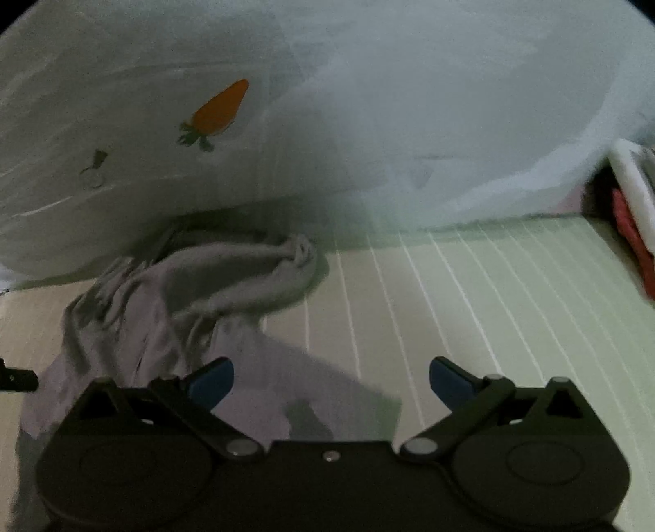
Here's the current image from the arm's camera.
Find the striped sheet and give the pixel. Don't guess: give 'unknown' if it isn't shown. column 491, row 307
